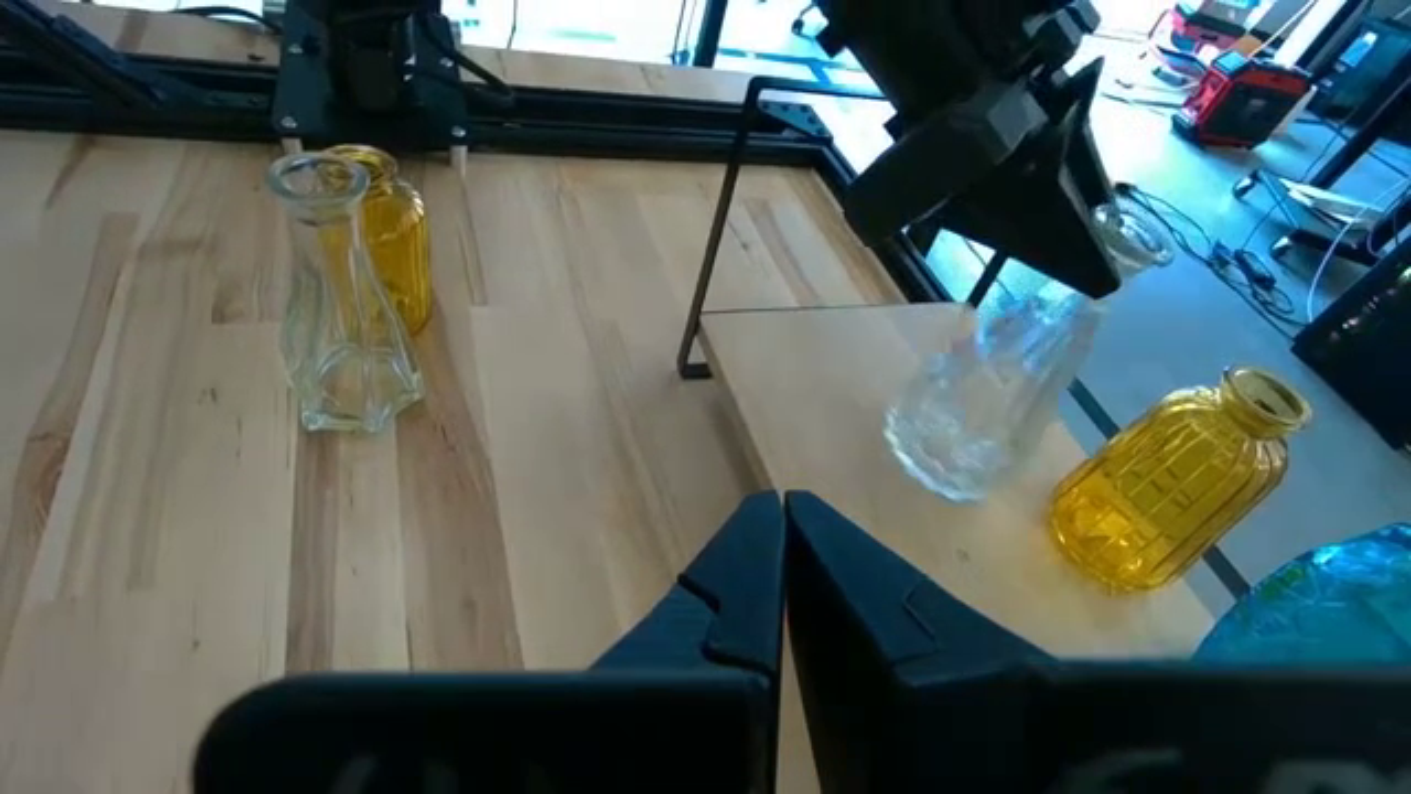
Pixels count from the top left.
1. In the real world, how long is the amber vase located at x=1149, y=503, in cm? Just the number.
11.6
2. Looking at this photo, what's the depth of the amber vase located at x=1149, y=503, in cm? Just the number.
31.9
